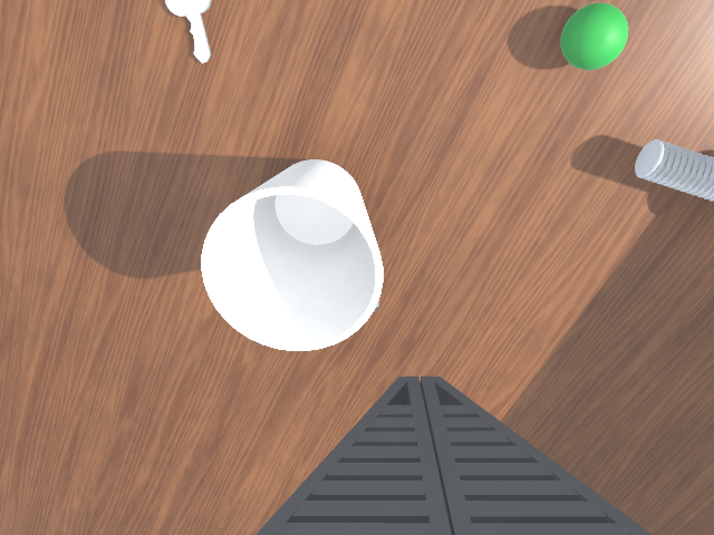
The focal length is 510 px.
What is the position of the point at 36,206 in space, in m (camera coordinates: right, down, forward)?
(-0.183, -0.035, 0.294)

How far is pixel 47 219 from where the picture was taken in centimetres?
29.7

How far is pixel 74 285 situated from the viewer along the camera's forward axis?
31.5 cm

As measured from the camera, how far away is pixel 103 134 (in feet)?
0.901

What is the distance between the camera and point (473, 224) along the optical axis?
28.8 cm

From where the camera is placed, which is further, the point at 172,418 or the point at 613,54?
the point at 172,418

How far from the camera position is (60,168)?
0.284 meters

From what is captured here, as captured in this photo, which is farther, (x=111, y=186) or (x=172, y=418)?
(x=172, y=418)

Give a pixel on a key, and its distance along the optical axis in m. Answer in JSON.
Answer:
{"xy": [195, 21], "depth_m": 0.247}

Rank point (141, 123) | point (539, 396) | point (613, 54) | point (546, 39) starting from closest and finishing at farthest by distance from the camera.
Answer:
point (613, 54) < point (546, 39) < point (141, 123) < point (539, 396)

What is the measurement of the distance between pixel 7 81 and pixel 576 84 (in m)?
0.289

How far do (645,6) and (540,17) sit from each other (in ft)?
0.157

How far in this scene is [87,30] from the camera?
0.253 m

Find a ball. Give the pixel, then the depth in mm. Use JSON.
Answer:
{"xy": [594, 36], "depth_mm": 221}

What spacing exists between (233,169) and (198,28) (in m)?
0.071

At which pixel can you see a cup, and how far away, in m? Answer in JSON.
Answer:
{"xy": [295, 260], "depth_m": 0.275}

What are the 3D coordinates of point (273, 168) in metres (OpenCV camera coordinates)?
(-0.045, -0.054, 0.279)

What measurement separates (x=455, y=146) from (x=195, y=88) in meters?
0.137

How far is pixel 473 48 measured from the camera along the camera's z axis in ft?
0.820

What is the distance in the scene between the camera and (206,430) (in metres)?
0.361
